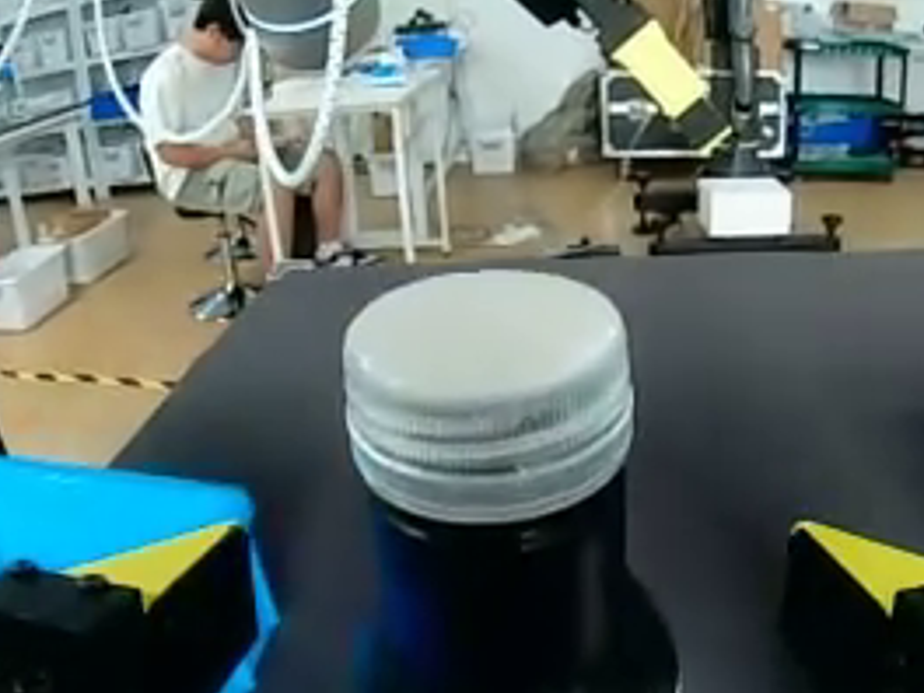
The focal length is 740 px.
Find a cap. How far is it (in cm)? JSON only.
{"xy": [488, 379], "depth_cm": 8.8}
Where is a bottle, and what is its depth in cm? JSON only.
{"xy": [516, 670], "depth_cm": 9.9}
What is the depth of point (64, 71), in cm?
400.2
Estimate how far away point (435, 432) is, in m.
0.086
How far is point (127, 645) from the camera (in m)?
0.069
